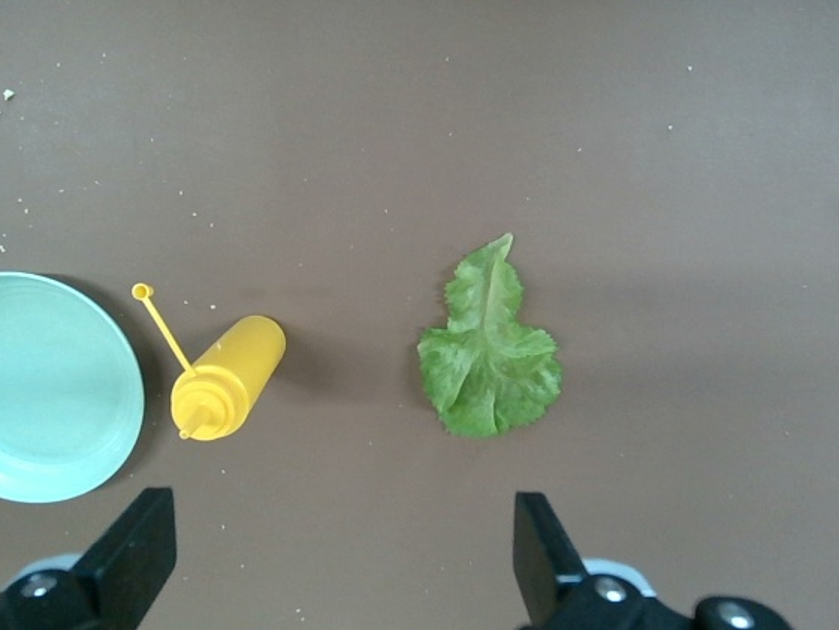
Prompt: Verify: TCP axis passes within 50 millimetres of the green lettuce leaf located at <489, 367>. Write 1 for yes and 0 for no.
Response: 0

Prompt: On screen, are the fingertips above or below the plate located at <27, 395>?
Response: Below

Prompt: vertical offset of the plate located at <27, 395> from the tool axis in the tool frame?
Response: 65 millimetres down

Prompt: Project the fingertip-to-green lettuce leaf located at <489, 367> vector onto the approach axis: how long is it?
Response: Roughly 311 millimetres

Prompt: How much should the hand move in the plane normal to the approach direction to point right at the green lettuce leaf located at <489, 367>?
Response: 97 millimetres to the right, 37 millimetres down

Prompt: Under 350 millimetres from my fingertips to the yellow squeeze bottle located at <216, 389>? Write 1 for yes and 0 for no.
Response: 1

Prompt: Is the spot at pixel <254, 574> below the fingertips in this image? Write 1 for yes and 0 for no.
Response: 1

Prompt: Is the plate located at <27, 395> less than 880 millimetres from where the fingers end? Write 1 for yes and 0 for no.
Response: 1

